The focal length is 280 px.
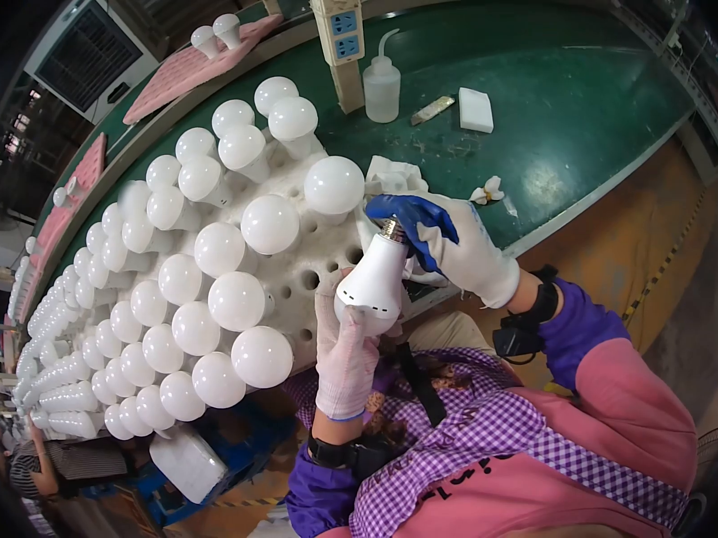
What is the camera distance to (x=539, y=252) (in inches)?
46.90

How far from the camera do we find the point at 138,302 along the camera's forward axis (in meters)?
0.273

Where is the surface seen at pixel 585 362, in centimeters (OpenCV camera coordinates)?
(24.7, 10.4, 21.2)

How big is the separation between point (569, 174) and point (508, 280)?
0.376 metres

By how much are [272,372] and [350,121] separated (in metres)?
0.441

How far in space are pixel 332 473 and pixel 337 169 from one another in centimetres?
34.4

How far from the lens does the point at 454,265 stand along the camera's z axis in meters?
0.224

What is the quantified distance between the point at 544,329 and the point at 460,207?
183 millimetres

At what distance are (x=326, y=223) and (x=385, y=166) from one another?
0.157 m

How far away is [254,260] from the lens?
362mm

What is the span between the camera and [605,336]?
0.710ft

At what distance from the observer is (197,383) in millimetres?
246

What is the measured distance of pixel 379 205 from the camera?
0.254 m

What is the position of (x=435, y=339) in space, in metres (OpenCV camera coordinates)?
(0.138, 0.129, 0.475)

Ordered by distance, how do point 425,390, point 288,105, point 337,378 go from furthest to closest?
1. point 425,390
2. point 288,105
3. point 337,378

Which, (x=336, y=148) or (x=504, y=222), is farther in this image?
(x=336, y=148)

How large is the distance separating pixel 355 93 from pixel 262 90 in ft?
0.566

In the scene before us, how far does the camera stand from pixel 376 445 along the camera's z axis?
0.843 ft

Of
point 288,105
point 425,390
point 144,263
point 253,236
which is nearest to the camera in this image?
point 253,236

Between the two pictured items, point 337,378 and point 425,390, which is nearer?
point 337,378

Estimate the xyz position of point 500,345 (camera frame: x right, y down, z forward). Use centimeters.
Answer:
(14.9, 8.1, 25.6)

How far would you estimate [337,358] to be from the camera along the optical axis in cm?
23.9

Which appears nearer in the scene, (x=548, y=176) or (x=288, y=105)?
(x=288, y=105)
